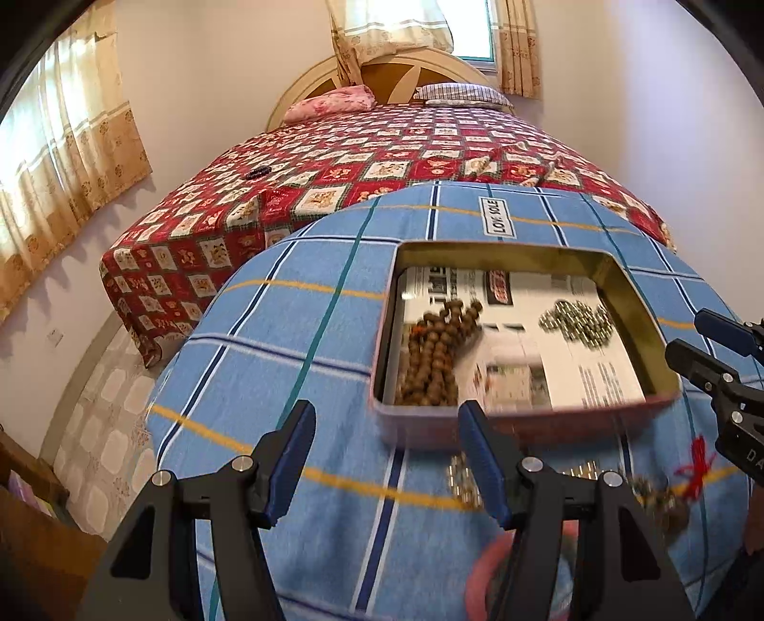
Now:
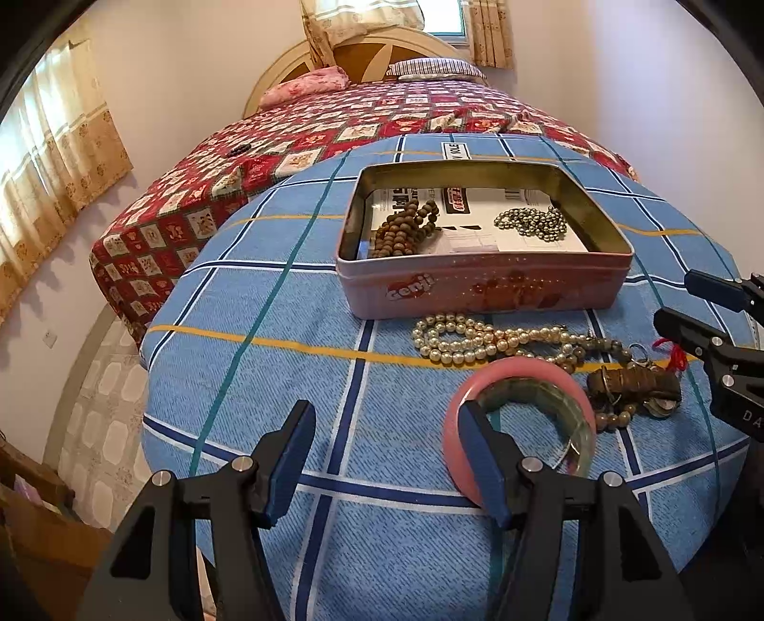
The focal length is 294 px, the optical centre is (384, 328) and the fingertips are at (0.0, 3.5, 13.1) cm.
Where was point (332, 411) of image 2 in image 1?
[360, 551]
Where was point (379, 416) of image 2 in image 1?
[406, 559]
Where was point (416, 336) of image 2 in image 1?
[449, 474]
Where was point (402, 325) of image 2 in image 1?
[434, 456]
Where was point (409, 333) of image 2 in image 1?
[442, 469]
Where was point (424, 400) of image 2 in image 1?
[451, 545]
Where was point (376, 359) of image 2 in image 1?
[405, 499]
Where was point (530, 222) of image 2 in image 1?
[576, 324]
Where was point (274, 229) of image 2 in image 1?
[291, 301]
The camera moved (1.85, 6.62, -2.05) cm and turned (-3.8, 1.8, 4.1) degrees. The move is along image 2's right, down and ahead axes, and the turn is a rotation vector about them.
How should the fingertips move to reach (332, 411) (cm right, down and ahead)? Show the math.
Same point in image 1: (360, 551)
Lens distortion: too large to triangulate
Depth by eye ≈ 14.9 cm
Right of the camera = (x − centre x) × depth / focal length = (332 − 384) × 14.9 / 294 = -2.6 cm
Down from the camera = (y − centre y) × depth / focal length = (411 − 328) × 14.9 / 294 = 4.2 cm
From the fingertips = (right, down, depth) − fingertips = (-2.6, 4.2, 14.9) − (0.0, 3.5, 13.1) = (-2.6, 0.7, 1.8) cm
Is that point where the fingertips would close? no
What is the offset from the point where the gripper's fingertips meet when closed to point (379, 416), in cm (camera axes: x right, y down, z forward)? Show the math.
Same point in image 1: (406, 559)
Lens distortion: too large to triangulate
Depth by eye ≈ 14.7 cm
Right of the camera = (x − centre x) × depth / focal length = (379 − 384) × 14.7 / 294 = -0.2 cm
Down from the camera = (y − centre y) × depth / focal length = (416 − 328) × 14.7 / 294 = 4.4 cm
From the fingertips = (right, down, depth) − fingertips = (-0.2, 4.4, 14.7) − (0.0, 3.5, 13.1) = (-0.2, 0.9, 1.6) cm
Is that point where the fingertips would close? maybe
